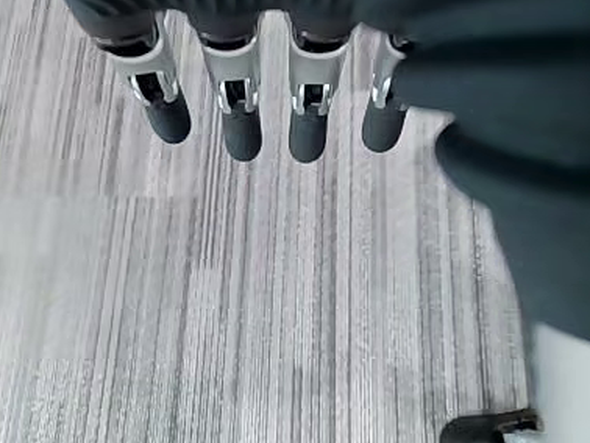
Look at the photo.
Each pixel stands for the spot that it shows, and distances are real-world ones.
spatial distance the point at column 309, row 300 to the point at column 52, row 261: 29.7 centimeters
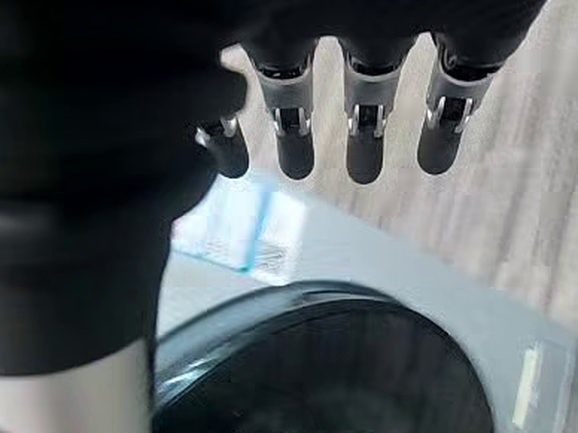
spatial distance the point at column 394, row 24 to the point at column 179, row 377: 21.6 centimeters
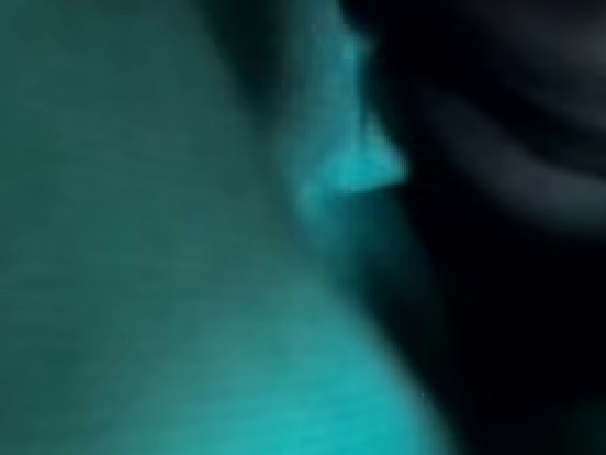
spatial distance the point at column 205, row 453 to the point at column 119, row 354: 1.0 centimeters
